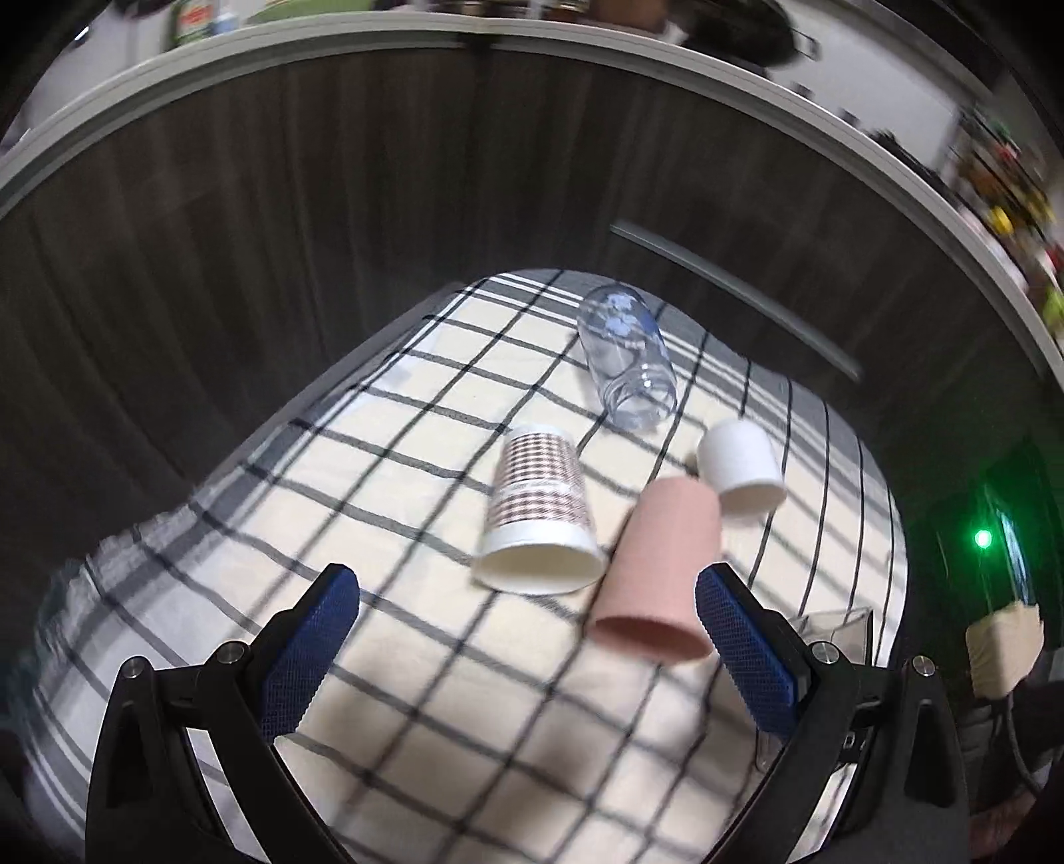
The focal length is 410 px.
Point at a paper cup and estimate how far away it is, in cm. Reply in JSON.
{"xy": [537, 544], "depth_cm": 19.7}
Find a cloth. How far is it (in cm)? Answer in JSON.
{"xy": [463, 730], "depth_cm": 19.2}
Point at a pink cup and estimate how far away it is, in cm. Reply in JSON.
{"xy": [644, 613], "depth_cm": 18.5}
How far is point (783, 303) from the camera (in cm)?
62.7
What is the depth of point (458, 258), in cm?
99.1
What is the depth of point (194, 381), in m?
0.500
